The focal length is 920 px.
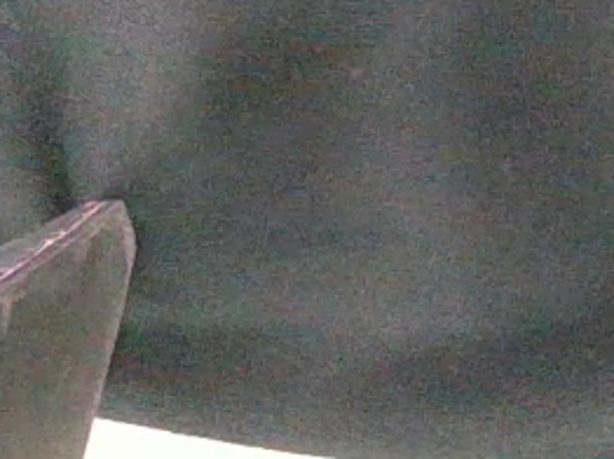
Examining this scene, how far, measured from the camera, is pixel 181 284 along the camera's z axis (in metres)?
0.155

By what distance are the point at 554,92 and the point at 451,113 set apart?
0.054 ft

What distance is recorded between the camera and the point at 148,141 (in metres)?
0.146

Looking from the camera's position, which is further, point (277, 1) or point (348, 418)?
point (348, 418)

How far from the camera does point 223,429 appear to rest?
16.4 centimetres

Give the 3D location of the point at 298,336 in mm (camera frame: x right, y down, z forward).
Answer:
(-1, 17, 156)

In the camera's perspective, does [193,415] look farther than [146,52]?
Yes

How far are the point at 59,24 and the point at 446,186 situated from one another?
6.5 centimetres

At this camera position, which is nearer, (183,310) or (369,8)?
(369,8)

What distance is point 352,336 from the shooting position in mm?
154

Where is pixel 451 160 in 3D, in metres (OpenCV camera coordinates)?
(0.023, -0.011, 0.144)

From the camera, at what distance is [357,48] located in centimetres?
13.9

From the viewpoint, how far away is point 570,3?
0.438 feet

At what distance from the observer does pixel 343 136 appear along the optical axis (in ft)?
0.475

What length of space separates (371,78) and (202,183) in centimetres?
3.2

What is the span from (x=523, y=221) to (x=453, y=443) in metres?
0.042

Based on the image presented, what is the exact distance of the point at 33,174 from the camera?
15.2cm

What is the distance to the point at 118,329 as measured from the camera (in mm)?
157

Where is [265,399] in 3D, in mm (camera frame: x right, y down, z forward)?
(-7, 29, 161)

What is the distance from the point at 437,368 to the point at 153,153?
5.8cm

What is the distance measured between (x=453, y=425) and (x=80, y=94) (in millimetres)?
82
